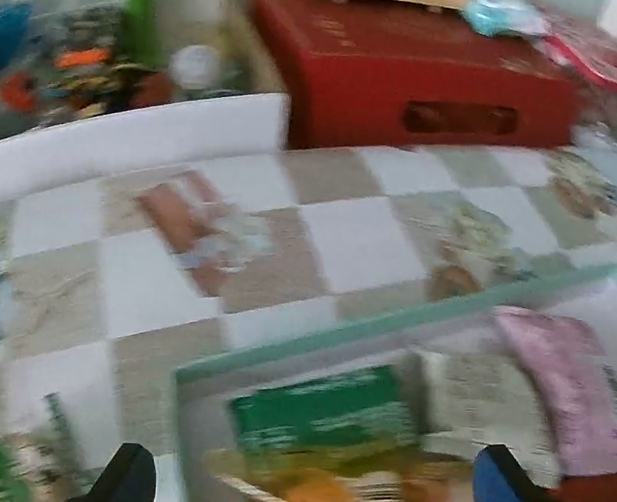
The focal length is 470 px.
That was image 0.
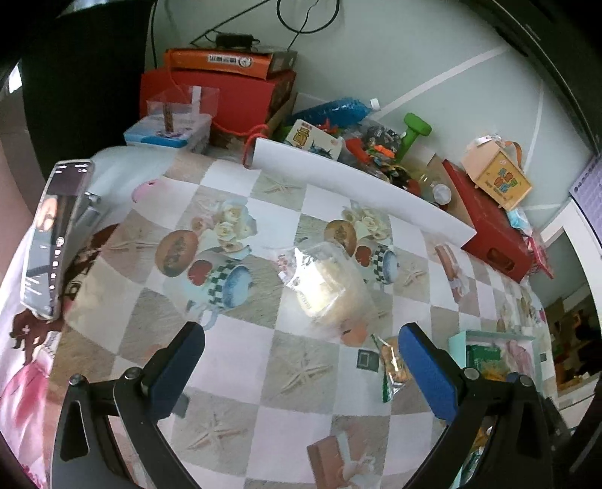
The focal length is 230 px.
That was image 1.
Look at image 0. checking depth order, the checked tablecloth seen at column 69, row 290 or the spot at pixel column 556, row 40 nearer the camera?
the checked tablecloth seen at column 69, row 290

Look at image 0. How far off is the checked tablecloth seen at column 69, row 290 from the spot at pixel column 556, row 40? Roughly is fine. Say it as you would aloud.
fifty-nine centimetres

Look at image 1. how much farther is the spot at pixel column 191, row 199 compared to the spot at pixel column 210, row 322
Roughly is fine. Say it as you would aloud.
five centimetres

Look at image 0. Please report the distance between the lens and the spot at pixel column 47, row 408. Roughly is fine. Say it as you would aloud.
twenty centimetres

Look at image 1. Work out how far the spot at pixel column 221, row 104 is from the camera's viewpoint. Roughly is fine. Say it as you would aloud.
thirty-four centimetres

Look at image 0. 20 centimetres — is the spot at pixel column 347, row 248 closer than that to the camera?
no

